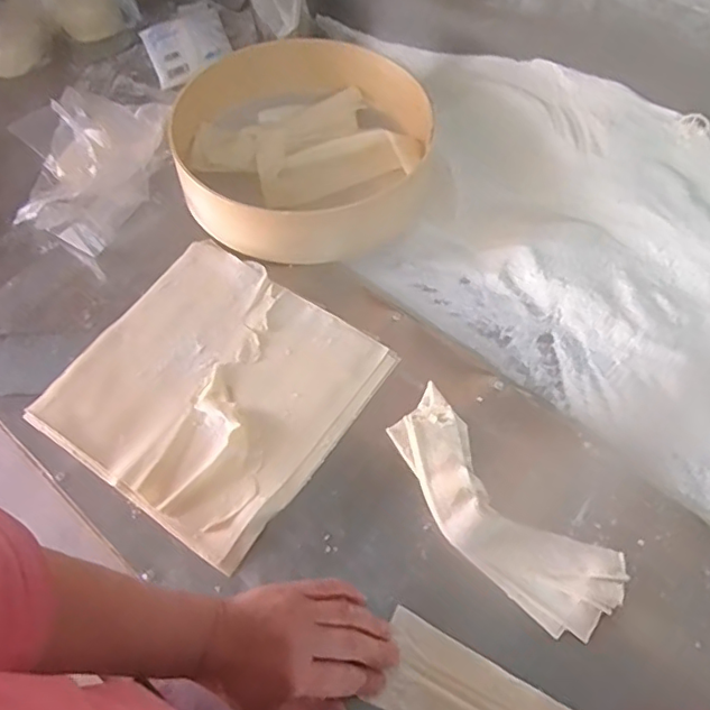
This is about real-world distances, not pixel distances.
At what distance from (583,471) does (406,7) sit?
2.170 feet

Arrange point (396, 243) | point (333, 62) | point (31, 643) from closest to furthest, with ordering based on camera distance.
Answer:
point (31, 643), point (396, 243), point (333, 62)

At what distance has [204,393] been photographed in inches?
23.16

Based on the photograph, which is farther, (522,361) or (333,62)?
(333,62)

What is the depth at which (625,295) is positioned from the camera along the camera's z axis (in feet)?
2.18

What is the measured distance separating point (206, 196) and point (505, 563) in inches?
19.22

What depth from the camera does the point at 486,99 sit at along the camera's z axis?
78.8cm

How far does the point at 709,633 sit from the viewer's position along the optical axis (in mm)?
488

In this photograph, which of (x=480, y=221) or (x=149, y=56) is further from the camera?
(x=149, y=56)

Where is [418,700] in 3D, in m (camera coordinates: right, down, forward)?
(0.047, 0.256, 0.469)

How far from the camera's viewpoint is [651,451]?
1.934 ft

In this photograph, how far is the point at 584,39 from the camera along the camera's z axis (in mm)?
731

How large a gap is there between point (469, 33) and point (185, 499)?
0.68 meters

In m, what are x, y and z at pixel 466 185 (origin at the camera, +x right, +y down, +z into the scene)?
(0.131, -0.199, 0.742)

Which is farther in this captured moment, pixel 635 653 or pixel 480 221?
pixel 480 221

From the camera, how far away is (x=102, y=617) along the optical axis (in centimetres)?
39.5

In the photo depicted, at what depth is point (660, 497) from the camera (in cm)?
53.9

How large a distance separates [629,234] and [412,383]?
31.2 cm

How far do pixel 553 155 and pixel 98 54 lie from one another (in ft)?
2.16

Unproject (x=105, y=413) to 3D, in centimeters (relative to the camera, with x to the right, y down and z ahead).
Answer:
(-23.4, 5.5, 58.5)

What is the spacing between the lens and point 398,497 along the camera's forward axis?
541 millimetres

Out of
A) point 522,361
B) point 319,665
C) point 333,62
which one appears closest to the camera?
point 319,665

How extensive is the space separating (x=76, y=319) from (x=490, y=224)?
0.46 meters
